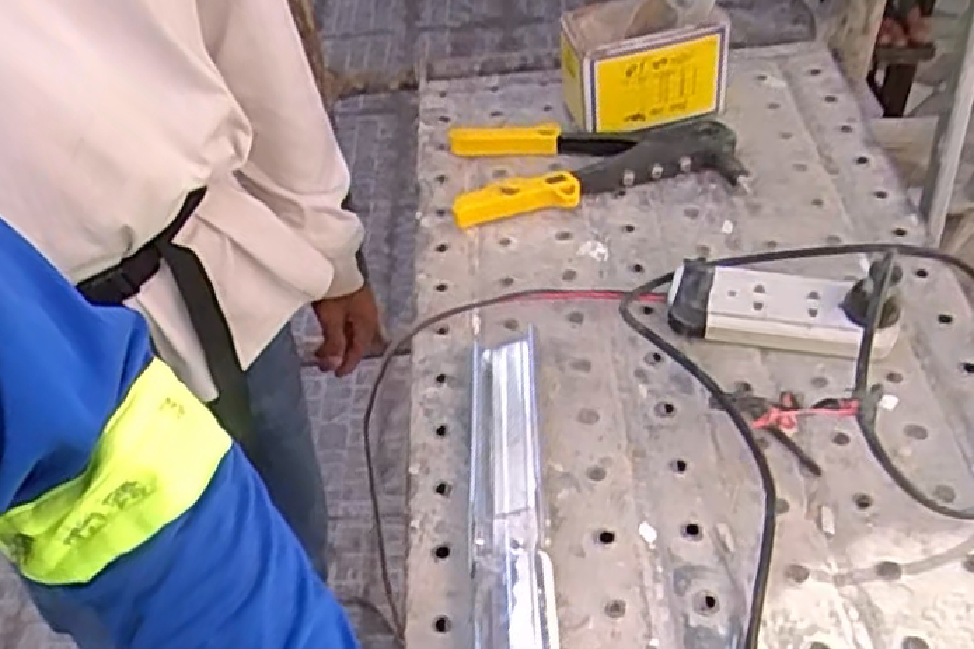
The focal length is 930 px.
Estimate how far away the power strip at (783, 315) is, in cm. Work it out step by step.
Opposite edges: (666, 298), (900, 327)
Actual size: about 17.0 cm
Size in pixels = sqrt((900 - 666)^2 + (327 - 298)^2) = 236 px
Distance = focal length * actual size / size in pixels = 930 * 17.0 / 236 = 67.0 cm
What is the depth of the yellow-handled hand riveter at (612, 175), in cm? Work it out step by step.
Opposite edges: (455, 197), (738, 182)
Actual size: about 25.0 cm
Size in pixels = sqrt((738 - 455)^2 + (197 - 182)^2) = 283 px
Distance = focal length * actual size / size in pixels = 930 * 25.0 / 283 = 82.2 cm
